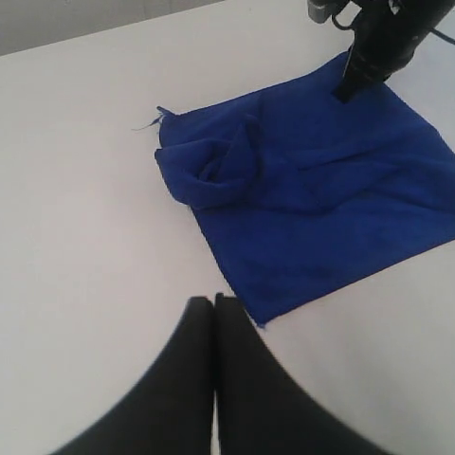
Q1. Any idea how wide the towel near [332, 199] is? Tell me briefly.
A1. Probably around 29.4 cm.

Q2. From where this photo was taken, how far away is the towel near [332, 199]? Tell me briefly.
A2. Depth: 49.0 cm.

